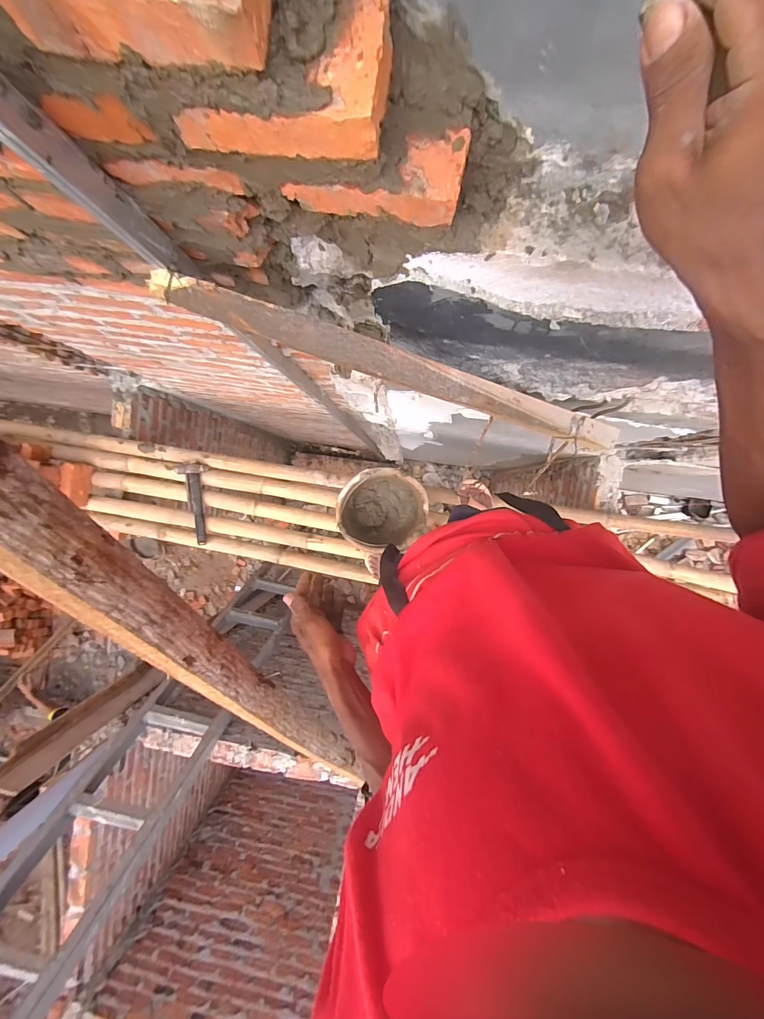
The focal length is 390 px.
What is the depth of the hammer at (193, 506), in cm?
149.3
